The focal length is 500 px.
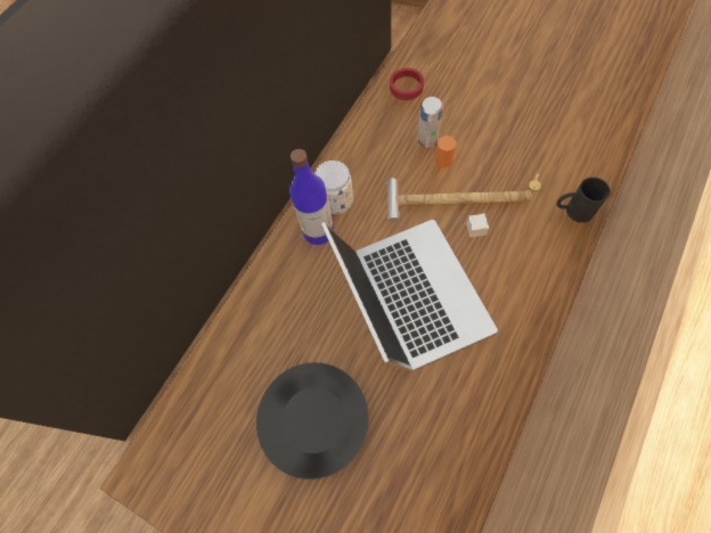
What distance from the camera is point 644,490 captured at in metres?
1.517

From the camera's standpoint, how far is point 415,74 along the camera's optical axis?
1384 mm

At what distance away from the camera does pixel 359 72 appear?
6.900ft

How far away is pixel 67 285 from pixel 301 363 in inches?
22.34

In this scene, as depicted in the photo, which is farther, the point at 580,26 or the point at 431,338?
the point at 580,26

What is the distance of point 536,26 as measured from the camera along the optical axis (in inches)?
57.17

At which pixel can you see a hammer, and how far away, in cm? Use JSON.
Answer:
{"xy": [446, 198], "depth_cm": 120.8}

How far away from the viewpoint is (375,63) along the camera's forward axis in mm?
2216

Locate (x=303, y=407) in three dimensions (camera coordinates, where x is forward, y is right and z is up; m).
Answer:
(1.046, -0.109, -0.294)

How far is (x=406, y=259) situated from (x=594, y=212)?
1.442 feet

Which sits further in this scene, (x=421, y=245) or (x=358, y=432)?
(x=421, y=245)

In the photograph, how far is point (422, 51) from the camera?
4.721ft

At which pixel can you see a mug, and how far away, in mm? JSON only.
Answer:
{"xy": [582, 205], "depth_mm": 1131}

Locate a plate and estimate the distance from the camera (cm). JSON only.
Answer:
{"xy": [312, 420], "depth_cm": 103.4}

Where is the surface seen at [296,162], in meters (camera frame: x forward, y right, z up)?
(0.941, -0.110, 0.195)

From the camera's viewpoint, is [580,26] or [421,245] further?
[580,26]

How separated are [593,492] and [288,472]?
24.33 inches

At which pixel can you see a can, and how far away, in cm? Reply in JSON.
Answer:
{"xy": [430, 122], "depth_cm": 120.8}

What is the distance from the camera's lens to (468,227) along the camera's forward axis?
1184mm

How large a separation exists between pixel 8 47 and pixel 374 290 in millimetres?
792

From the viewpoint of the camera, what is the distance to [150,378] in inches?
64.63
